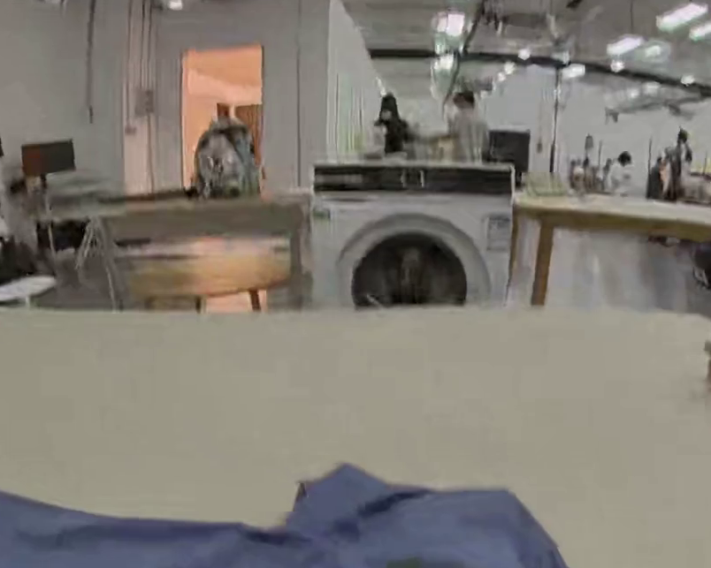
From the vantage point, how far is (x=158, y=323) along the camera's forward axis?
953mm

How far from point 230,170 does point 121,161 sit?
4.895 metres

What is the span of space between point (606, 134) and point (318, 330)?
793.3cm

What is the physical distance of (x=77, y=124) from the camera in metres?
5.670

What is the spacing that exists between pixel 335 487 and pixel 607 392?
0.434m

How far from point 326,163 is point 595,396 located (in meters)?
1.060

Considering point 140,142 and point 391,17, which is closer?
point 140,142

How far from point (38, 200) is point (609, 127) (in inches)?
316.32

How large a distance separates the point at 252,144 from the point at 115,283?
2.590 ft

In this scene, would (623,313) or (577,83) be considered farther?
(577,83)

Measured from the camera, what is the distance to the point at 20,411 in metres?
0.585

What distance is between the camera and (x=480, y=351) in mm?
770

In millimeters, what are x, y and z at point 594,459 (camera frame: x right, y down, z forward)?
(249, 182, 463)

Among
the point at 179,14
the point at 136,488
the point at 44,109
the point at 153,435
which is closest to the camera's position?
the point at 136,488

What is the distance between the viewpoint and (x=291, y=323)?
3.049 ft

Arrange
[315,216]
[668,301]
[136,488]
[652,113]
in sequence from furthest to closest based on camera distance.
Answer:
[652,113] → [668,301] → [315,216] → [136,488]

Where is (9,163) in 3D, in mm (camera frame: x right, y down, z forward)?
(-3809, -1395, 4663)

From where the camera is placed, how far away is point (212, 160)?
1.700m

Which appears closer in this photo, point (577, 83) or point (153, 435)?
point (153, 435)

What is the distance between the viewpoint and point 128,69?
5.600 meters

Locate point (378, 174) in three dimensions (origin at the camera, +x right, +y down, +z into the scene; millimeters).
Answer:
(63, -315, 1423)

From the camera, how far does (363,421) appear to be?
571mm

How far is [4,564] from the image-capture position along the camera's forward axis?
0.315 meters
